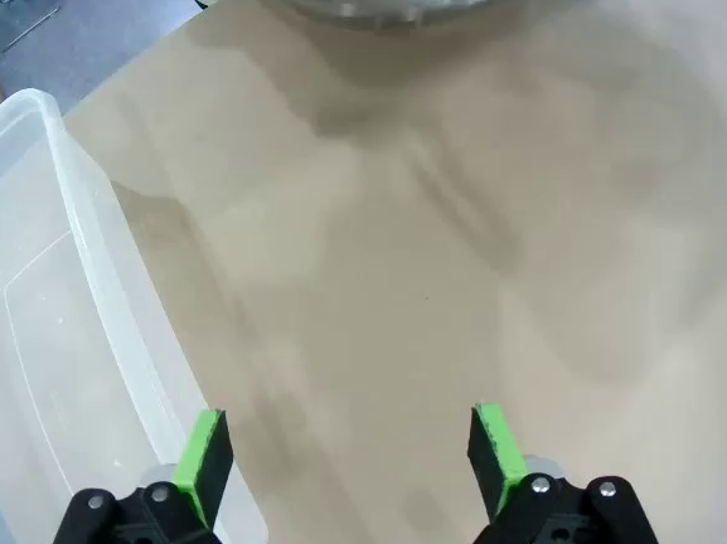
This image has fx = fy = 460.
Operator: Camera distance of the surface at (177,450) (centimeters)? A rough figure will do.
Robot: About 17 centimeters
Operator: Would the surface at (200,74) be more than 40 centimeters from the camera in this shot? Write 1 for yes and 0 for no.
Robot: 0
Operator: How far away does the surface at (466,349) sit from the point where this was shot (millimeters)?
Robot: About 256 millimeters
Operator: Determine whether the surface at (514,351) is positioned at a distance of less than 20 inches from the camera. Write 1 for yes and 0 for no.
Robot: 1
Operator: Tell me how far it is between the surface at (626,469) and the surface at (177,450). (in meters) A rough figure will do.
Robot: About 0.26 meters
